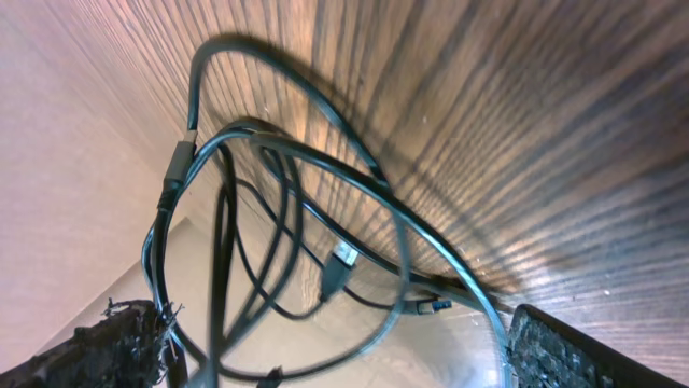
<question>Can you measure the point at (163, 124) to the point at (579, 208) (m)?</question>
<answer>0.291</answer>
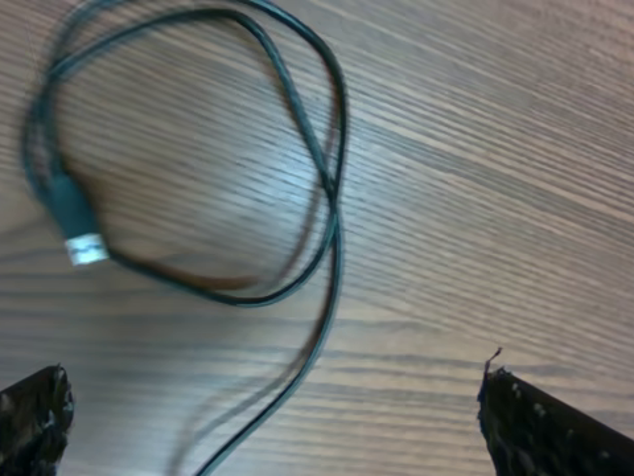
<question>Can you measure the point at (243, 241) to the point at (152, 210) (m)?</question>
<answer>0.046</answer>
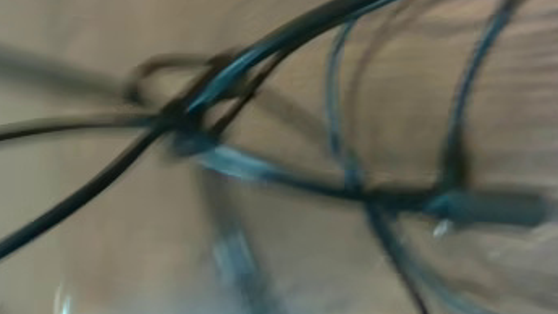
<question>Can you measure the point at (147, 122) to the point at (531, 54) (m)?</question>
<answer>0.407</answer>
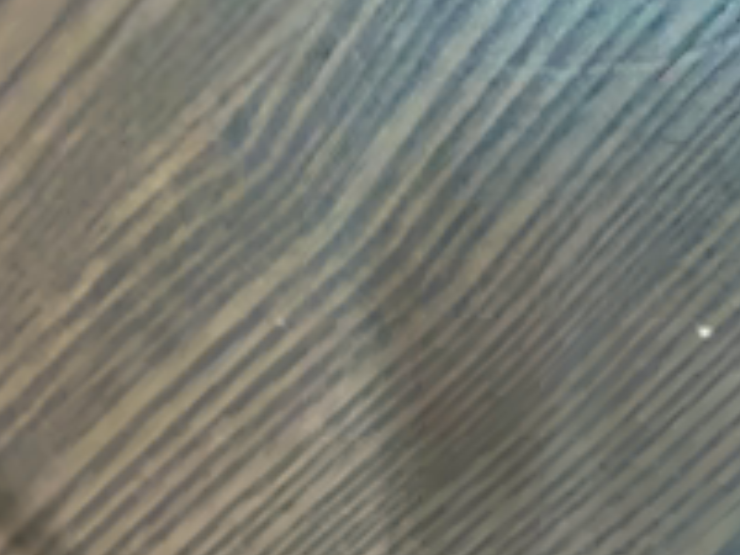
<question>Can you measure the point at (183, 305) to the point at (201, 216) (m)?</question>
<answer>0.015</answer>
